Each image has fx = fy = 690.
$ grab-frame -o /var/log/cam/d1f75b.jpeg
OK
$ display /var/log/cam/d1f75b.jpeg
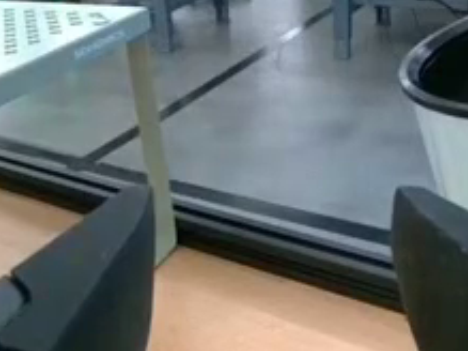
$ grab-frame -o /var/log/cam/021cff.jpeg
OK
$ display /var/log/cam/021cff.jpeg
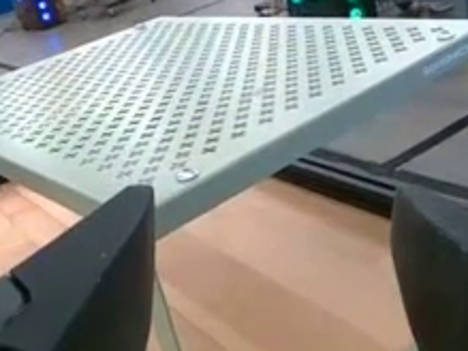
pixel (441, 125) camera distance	264.3 centimetres
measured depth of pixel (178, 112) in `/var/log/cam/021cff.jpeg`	33.5 centimetres
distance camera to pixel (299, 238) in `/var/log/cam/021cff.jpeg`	51.0 centimetres
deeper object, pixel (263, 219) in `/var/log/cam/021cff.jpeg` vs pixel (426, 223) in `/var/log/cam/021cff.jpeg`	Pixel (263, 219) in `/var/log/cam/021cff.jpeg`
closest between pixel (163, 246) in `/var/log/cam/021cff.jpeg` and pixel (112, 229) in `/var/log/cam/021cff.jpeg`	Pixel (112, 229) in `/var/log/cam/021cff.jpeg`
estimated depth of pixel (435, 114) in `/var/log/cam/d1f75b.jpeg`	17.9 centimetres
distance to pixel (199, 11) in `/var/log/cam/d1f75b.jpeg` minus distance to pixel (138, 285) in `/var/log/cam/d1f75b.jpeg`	403.9 centimetres
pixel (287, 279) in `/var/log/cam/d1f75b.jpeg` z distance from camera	40.3 centimetres
